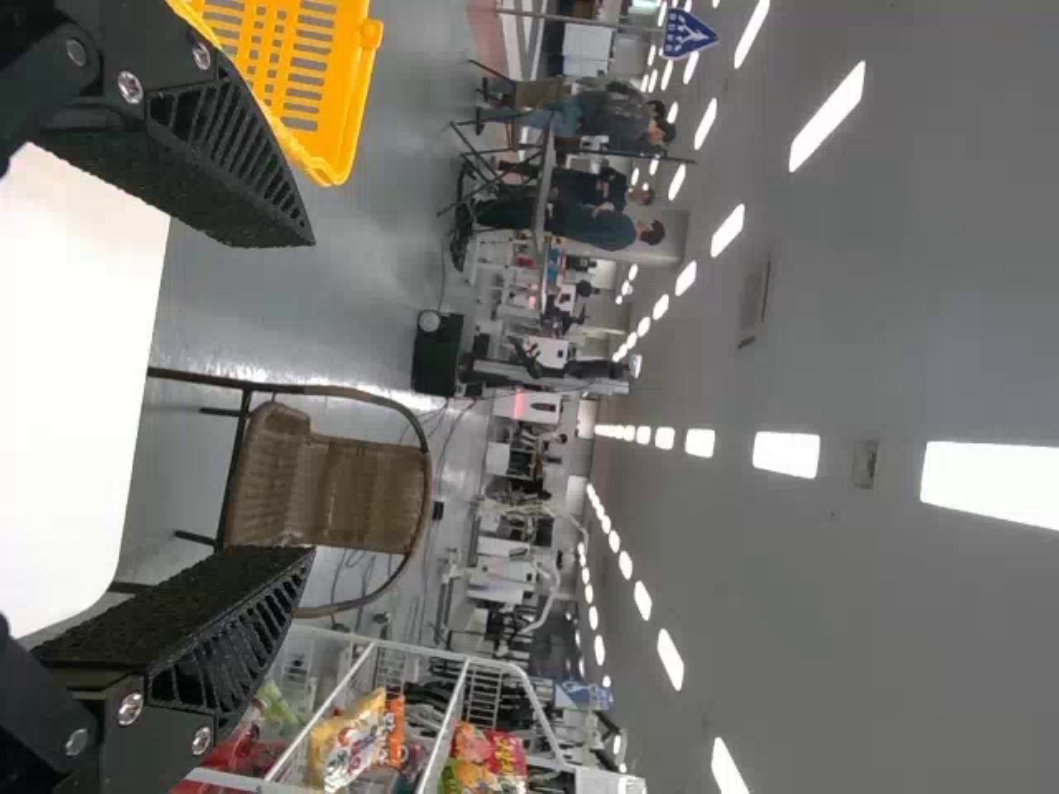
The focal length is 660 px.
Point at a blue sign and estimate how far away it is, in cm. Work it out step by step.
Location: (689, 33)
Edges: (666, 33), (715, 33)
Apparent size = 715 − 666 = 49 px
True size ≈ 43.5 cm
Distance from the camera = focal length × true size / apparent size = 660 × 43.5 / 49 = 585.9 cm
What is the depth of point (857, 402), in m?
3.677
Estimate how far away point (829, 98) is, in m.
4.725
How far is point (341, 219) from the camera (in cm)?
292.6
